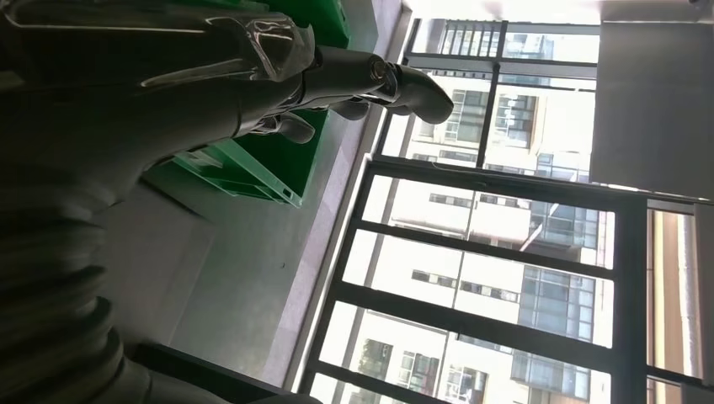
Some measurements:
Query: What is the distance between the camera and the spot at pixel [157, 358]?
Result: 0.345 m
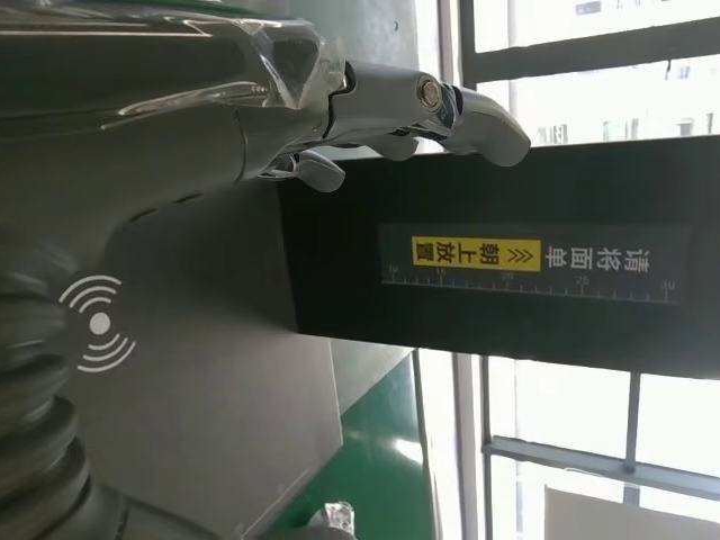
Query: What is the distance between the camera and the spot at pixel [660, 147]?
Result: 0.248 m
